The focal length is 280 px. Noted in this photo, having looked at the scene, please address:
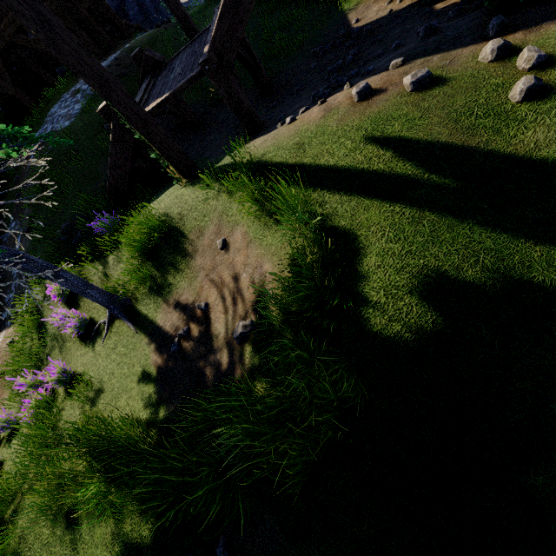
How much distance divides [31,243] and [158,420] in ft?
31.8

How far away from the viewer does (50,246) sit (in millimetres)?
8891

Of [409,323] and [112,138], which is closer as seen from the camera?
[409,323]

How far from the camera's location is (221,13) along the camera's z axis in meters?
5.02

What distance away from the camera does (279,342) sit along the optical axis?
3312mm

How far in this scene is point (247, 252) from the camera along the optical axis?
4551 mm

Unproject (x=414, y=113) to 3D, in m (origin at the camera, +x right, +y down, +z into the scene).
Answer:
(1.84, -2.22, 3.75)

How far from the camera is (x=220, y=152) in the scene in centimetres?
729

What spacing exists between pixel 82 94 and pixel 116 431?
15.1 meters

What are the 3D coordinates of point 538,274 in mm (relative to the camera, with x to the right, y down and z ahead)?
(2479, -37, 2648)

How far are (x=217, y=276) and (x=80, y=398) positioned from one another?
3.91 m

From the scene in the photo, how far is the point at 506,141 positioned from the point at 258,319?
3612 mm

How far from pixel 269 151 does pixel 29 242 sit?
33.6 ft

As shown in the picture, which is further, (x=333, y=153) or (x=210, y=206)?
(x=210, y=206)

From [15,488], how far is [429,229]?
728 centimetres

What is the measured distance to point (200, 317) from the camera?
4973 mm

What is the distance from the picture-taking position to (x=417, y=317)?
111 inches

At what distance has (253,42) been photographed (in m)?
12.8

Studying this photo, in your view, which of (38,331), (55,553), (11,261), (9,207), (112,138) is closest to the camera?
(55,553)

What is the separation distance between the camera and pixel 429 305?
9.25 feet

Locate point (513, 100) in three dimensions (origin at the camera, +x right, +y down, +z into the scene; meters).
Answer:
(2.82, -2.12, 3.32)

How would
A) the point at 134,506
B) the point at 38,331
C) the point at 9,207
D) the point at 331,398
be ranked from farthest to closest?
the point at 9,207, the point at 38,331, the point at 134,506, the point at 331,398

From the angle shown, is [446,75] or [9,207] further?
[9,207]
